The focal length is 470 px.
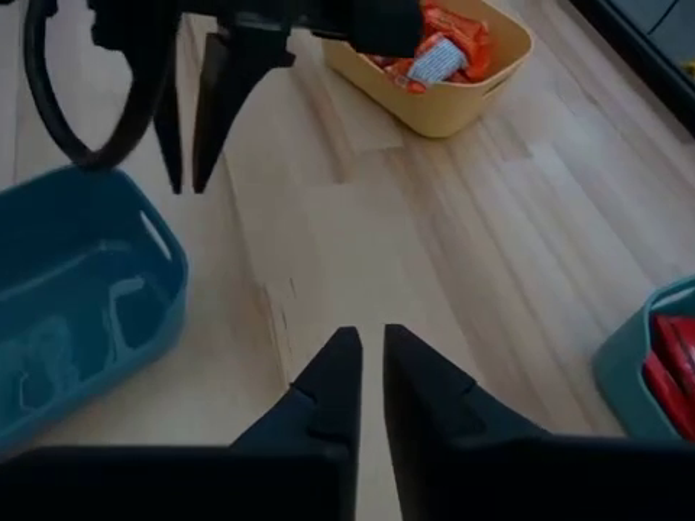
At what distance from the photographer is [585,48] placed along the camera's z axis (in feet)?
1.519

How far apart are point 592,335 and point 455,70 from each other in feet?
0.664

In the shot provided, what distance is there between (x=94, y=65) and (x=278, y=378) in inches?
11.41

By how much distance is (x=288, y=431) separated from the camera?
60 millimetres

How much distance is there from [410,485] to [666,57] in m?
0.498

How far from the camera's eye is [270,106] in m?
0.360

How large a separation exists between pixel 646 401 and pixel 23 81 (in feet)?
1.485

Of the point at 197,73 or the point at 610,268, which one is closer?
the point at 610,268

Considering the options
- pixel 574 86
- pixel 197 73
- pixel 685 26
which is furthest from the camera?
pixel 685 26

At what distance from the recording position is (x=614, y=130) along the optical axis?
1.327 feet

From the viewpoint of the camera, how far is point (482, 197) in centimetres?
34.4

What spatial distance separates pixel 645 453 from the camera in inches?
1.44

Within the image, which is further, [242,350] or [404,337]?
[242,350]

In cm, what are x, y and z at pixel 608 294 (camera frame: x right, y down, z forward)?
(16.9, 2.2, 31.7)

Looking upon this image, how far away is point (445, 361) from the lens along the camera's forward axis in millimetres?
86

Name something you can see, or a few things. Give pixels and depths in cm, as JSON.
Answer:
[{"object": "yellow bin", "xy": [430, 110], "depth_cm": 34.0}]

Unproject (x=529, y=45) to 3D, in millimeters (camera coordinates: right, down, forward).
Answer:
(128, -152, 343)

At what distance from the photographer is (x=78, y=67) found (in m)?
0.353
